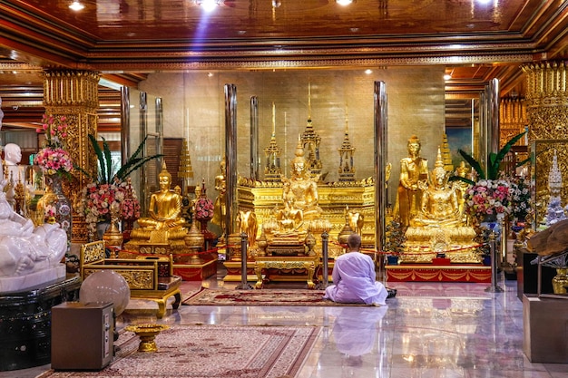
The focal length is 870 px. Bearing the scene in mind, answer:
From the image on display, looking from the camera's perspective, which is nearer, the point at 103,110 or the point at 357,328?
the point at 357,328

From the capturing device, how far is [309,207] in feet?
41.0

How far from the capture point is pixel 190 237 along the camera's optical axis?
12.4 m

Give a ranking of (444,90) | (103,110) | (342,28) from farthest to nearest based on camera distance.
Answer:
(103,110)
(444,90)
(342,28)

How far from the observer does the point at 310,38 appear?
11891 mm

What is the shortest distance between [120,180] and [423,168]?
472 centimetres

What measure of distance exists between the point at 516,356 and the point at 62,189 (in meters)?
7.37

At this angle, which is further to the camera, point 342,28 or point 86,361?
point 342,28

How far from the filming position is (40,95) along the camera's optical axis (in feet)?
57.3

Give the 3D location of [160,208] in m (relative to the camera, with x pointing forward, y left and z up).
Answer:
(13.04, 1.85, -0.30)

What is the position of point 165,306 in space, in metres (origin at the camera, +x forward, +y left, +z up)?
(8.87, 1.20, -1.20)

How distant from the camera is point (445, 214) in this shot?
1252 centimetres

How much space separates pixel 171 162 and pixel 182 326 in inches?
258

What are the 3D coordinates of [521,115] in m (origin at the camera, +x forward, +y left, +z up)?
(17.02, -4.62, 1.43)

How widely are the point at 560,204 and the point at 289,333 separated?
3384 millimetres

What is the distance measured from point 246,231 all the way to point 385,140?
7.79 ft

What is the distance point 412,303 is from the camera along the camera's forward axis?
977 cm

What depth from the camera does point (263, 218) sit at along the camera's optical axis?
43.7ft

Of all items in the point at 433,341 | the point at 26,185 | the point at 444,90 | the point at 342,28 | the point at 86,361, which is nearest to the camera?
the point at 86,361

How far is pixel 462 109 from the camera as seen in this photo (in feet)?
49.7

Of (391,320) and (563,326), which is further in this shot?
(391,320)

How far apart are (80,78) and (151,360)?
652 cm

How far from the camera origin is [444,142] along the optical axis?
14.1 metres
